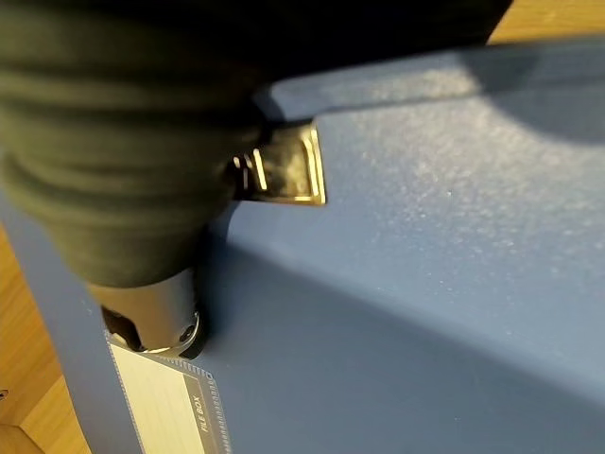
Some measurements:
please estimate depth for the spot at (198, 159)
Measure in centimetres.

6.4 cm

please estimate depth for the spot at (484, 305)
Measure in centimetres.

6.5 cm

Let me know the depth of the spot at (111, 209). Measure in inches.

2.9 in

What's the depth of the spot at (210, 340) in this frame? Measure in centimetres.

11.1 cm

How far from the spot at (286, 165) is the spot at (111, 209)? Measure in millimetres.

44 mm

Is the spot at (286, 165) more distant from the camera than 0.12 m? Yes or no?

no

